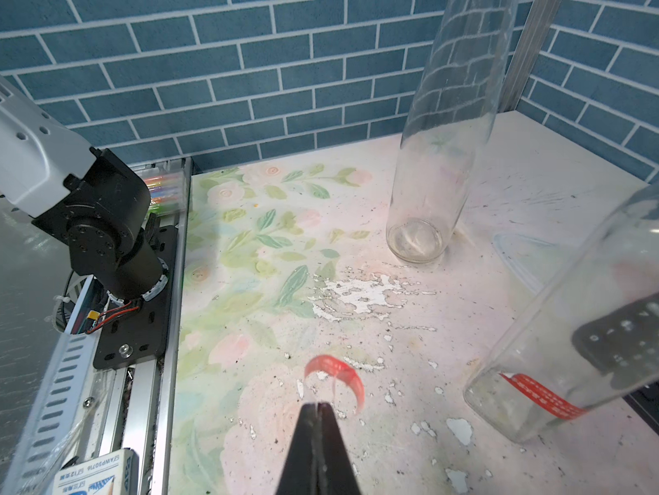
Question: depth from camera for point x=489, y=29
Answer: About 201 mm

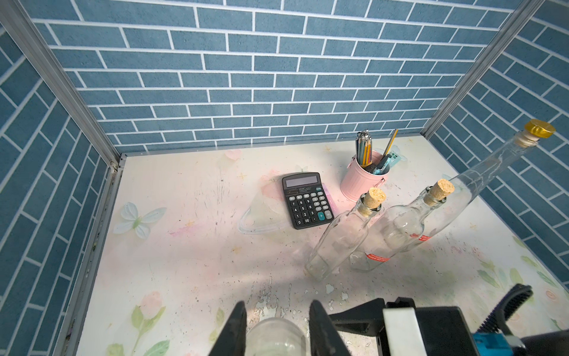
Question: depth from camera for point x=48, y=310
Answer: About 381 mm

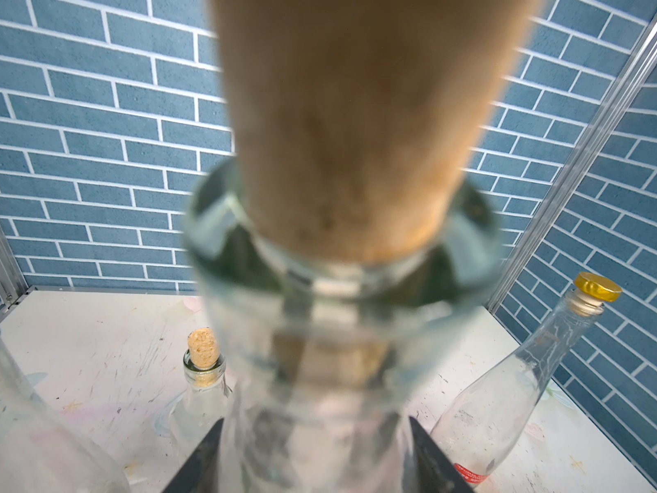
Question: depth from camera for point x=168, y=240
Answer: About 573 mm

